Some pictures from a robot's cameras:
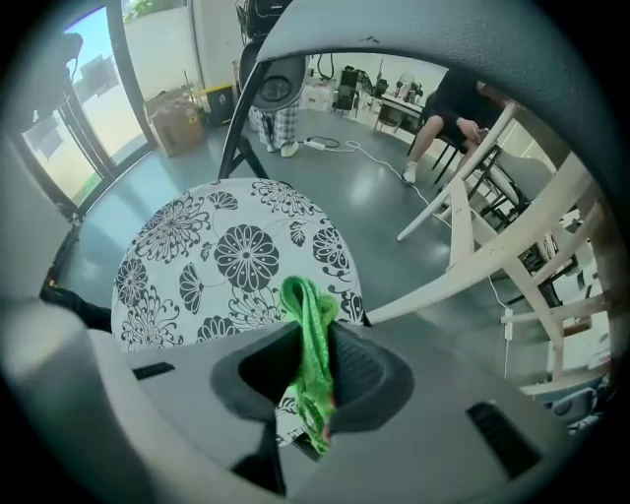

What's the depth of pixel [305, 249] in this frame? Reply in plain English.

Around 19.4 cm.

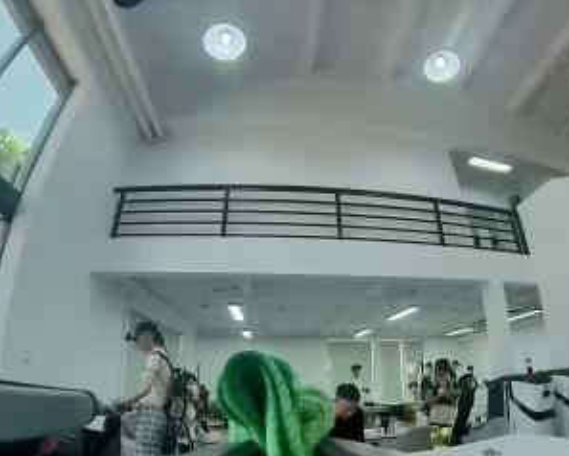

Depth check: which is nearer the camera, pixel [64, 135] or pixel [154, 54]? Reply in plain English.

Pixel [64, 135], by the look of it.

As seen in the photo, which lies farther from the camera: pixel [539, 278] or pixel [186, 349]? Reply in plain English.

That's pixel [186, 349].

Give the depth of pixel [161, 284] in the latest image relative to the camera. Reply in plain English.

Around 438.0 cm.

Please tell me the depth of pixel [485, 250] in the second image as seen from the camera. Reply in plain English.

366.9 cm.

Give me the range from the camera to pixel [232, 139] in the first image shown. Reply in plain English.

The depth is 19.8 cm.

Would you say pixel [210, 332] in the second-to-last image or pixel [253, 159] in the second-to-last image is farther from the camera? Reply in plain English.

That would be pixel [253, 159] in the second-to-last image.

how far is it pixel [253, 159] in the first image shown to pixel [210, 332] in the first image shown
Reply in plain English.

My estimate is 28.9 cm.

